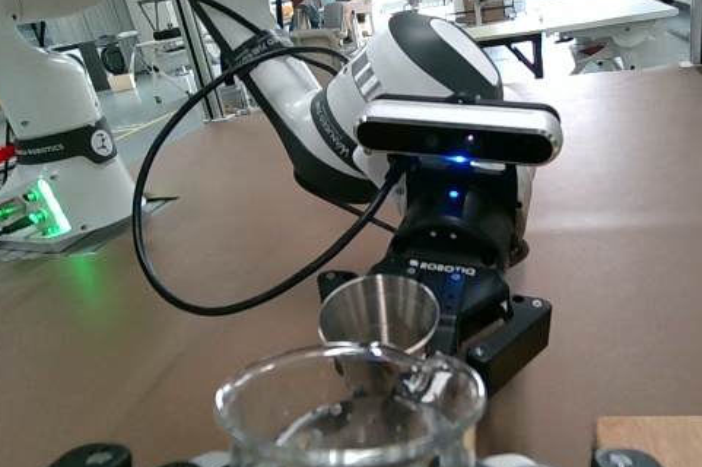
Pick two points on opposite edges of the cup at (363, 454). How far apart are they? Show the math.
True span ≈ 5.0 cm
Edges: (231, 454), (475, 454)
Apparent span = 475 - 231 = 244 px
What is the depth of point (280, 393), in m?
0.132
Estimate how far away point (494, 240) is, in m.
0.291
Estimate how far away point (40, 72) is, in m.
0.703
